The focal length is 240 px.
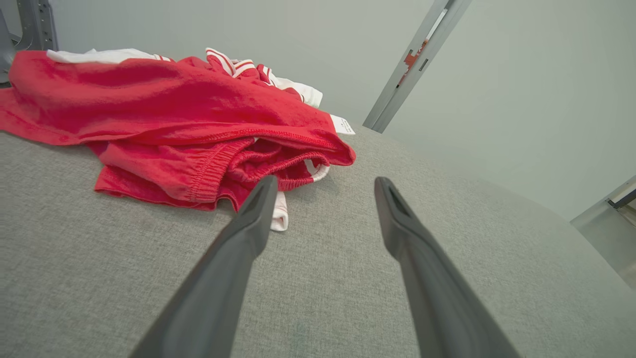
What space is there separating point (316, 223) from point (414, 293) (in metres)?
0.166

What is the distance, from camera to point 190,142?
0.192 meters

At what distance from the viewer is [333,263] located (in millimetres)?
209

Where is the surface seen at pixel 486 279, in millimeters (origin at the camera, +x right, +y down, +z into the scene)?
(191, 121, 268)

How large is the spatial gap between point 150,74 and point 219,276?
19.4cm

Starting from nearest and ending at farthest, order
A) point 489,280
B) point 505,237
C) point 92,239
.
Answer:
1. point 92,239
2. point 489,280
3. point 505,237

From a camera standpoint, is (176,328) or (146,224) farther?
(146,224)

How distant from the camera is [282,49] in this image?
0.673 meters

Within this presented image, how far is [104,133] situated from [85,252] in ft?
0.318

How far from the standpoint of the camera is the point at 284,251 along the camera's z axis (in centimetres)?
19.9

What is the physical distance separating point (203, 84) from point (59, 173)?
128 millimetres

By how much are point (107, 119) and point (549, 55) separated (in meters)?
0.966

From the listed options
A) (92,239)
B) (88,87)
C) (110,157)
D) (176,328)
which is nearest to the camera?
(176,328)

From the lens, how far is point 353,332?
0.178 metres

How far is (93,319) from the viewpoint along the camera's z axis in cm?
13.0

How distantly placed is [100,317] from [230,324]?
0.127 meters

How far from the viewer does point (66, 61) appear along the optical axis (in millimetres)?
200

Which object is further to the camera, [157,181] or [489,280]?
[489,280]

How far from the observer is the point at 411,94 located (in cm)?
72.9

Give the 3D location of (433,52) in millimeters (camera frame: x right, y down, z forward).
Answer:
(318, -329, 658)

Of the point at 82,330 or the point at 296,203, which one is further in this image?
the point at 296,203

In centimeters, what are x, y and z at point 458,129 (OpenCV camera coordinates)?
(45.9, -14.1, 78.4)

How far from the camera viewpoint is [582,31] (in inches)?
23.46
